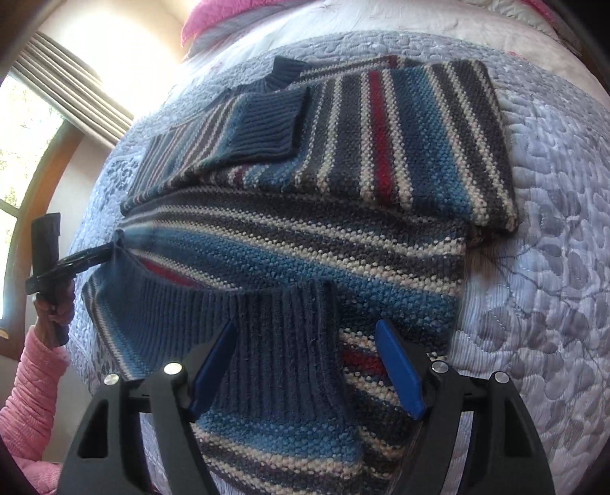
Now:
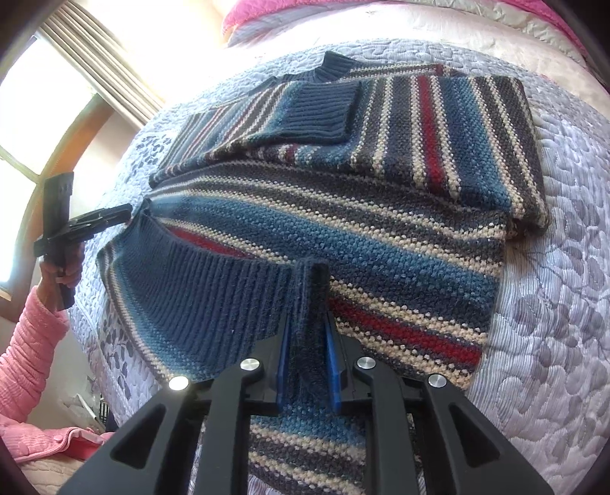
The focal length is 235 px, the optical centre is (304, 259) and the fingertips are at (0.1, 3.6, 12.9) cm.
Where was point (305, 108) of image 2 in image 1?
[253, 123]
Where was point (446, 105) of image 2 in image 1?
[399, 101]
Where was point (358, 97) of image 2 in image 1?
[306, 105]
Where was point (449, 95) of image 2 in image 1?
[403, 90]
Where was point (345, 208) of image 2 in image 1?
[293, 232]
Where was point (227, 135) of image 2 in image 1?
[182, 160]
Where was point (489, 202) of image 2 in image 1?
[446, 211]
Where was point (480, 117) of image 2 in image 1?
[438, 110]
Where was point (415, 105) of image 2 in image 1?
[365, 106]
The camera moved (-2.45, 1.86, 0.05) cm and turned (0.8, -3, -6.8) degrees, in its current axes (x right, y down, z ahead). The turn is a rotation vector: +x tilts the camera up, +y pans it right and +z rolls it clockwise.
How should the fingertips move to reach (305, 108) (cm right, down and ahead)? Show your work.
Same point in image 1: (253, 123)
Lens distortion: too large to triangulate
Depth by eye: about 20.6 cm
Right of the camera: about 0.0 cm
Down from the camera: about -15.6 cm
Offset = (right, down, depth) - fingertips = (0.0, -15.6, 20.6) - (0.1, 3.6, 12.9) = (-0.1, -19.2, 7.7) cm
If I closed now, would that point be between the fingertips? no
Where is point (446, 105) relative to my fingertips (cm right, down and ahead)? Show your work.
Same point in image 1: (399, 101)
Lens distortion: too large to triangulate
Depth by eye: about 14.2 cm
Right of the camera: about 12.2 cm
Down from the camera: about -13.3 cm
Offset = (right, down, depth) - fingertips = (12.2, -13.3, 14.2) - (0.1, 3.6, 12.9) = (12.1, -16.9, 1.3) cm
If I closed now, would that point be between the fingertips? no
